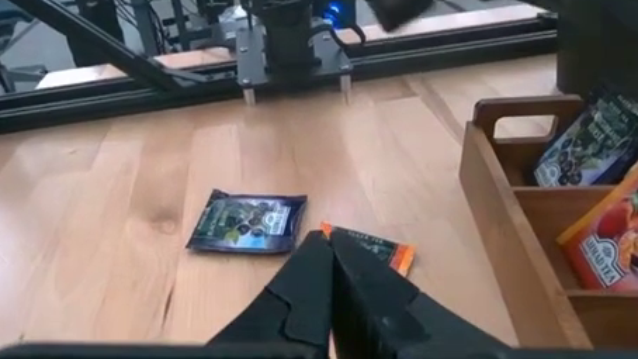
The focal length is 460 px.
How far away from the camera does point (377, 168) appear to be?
1.256 ft

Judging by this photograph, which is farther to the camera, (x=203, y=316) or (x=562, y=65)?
(x=562, y=65)

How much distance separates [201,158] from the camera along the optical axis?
0.415m

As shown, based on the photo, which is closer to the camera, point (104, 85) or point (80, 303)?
point (80, 303)

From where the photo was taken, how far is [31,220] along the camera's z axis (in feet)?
1.158

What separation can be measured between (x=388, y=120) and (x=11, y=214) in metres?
0.344

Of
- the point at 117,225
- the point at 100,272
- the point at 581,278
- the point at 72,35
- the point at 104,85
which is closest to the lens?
the point at 581,278

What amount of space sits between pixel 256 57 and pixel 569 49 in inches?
12.57

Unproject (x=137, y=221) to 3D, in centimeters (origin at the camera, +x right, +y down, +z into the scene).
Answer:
(-14.1, 3.2, 34.3)

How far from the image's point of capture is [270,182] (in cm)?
37.6

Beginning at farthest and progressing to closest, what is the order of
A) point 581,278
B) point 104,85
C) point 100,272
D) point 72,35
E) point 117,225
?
point 104,85 > point 72,35 > point 117,225 > point 100,272 > point 581,278

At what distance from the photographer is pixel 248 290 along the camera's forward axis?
28.1cm

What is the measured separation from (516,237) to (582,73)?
27.0cm

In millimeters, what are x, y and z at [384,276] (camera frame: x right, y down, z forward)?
(12, 18, 84)

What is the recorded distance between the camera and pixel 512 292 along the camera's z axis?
0.251 meters

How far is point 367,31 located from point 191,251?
411 millimetres

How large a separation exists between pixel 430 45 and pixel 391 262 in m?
0.356

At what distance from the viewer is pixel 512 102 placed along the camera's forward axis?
32.5 cm

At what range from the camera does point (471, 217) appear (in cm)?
32.6

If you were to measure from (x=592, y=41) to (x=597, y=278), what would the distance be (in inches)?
10.17

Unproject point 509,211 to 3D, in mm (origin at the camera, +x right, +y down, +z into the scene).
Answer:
(102, 18, 255)

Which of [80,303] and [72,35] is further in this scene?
[72,35]

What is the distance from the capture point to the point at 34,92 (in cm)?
52.5
